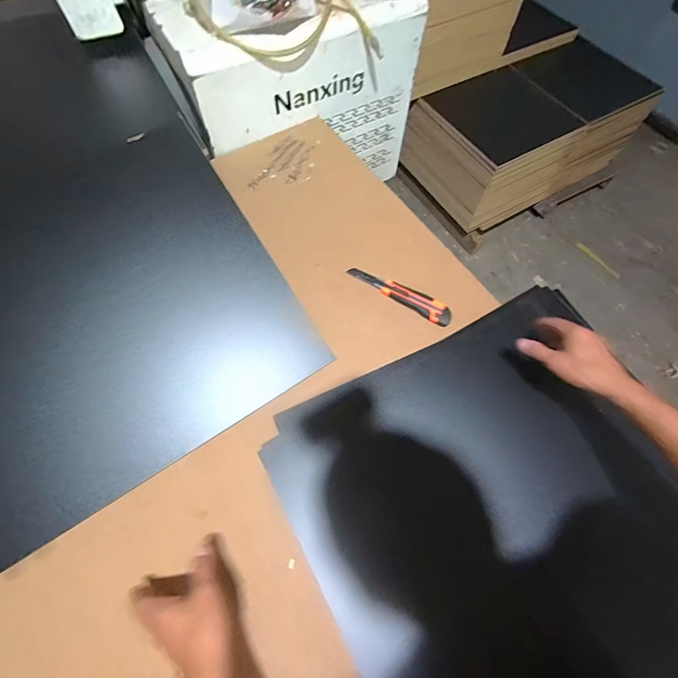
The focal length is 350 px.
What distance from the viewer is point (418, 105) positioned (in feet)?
5.42

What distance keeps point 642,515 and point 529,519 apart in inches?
6.00

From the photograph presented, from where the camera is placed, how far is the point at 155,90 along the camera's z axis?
848 mm

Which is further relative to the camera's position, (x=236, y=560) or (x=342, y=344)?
(x=342, y=344)

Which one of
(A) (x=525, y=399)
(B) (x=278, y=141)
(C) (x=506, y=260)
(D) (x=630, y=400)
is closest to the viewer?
(D) (x=630, y=400)

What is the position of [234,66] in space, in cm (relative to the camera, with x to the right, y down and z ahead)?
(-21.0, -55.2, 72.0)

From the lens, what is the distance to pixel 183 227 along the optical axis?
2.060 ft

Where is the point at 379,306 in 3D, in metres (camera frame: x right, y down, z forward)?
(0.077, -0.061, 0.663)

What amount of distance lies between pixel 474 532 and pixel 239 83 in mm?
948

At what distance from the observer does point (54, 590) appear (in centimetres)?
49.2

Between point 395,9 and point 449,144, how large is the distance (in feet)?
2.61

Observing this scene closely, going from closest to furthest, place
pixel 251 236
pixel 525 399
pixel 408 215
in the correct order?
pixel 525 399 < pixel 251 236 < pixel 408 215

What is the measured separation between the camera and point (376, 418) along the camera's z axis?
56.0 centimetres

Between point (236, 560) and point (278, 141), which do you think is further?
point (278, 141)

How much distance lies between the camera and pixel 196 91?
719 mm

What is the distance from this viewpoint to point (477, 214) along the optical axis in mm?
1614

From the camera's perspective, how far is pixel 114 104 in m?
0.82

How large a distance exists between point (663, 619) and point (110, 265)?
950mm

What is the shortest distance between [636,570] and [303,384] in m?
0.54

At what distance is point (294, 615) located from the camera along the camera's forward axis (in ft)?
1.58

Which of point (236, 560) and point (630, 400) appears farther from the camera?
point (236, 560)

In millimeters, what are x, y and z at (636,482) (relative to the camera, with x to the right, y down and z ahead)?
(431, 208, 499)

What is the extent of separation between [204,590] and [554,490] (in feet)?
1.60
